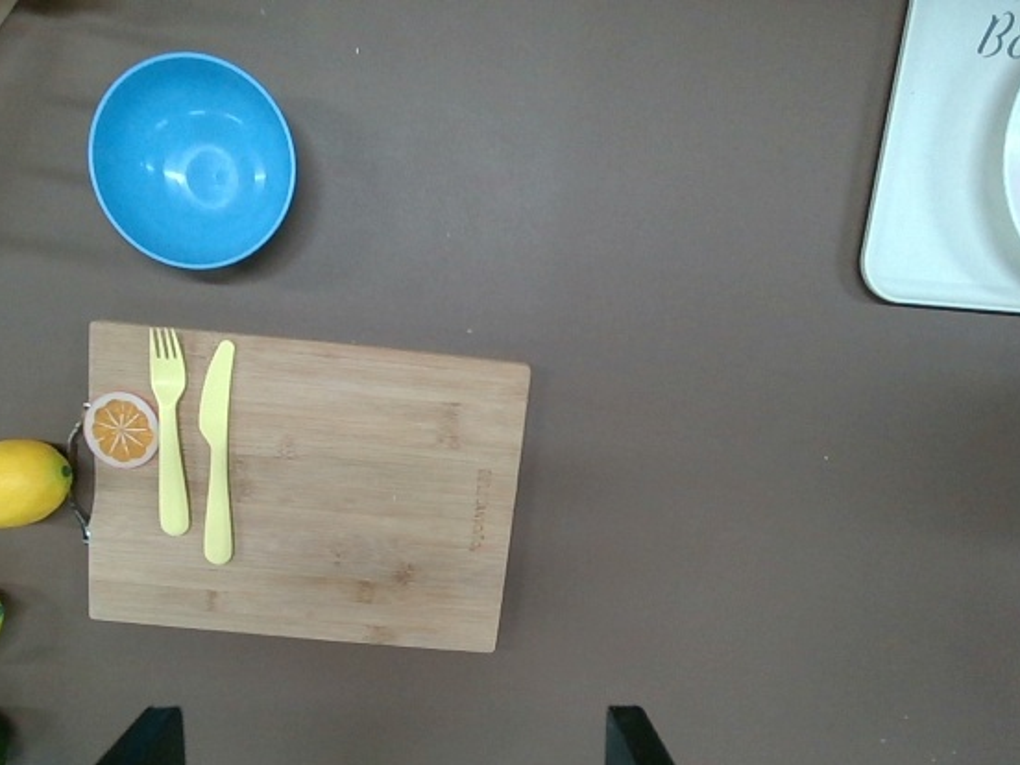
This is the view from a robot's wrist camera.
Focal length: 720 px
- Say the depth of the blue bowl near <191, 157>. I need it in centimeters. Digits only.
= 50.3
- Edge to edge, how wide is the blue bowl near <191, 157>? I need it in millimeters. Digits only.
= 132
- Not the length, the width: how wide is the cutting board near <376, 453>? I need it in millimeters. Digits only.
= 323
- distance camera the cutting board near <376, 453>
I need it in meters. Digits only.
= 0.551
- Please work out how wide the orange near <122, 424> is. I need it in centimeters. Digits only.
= 5.5
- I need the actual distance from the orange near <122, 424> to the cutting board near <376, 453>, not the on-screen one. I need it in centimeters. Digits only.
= 19.1
